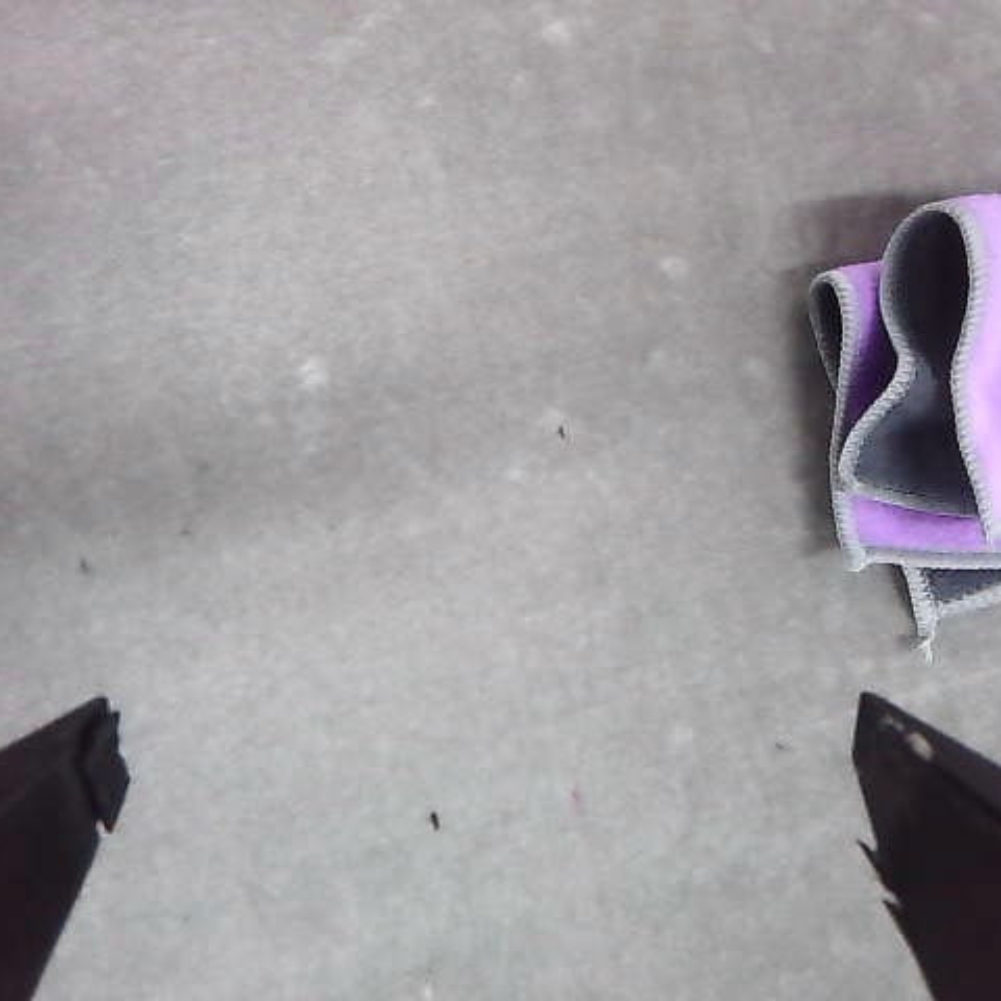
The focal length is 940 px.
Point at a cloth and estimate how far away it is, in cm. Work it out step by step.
Position in the image: (981, 399)
Edges: (967, 197), (967, 607)
Size in the image = 607 - 197 = 410 px
Actual size: about 13.1 cm
Distance = focal length * actual size / size in the image = 940 * 13.1 / 410 = 30.0 cm
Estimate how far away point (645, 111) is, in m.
0.33
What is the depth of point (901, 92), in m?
0.35
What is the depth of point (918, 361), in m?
0.30
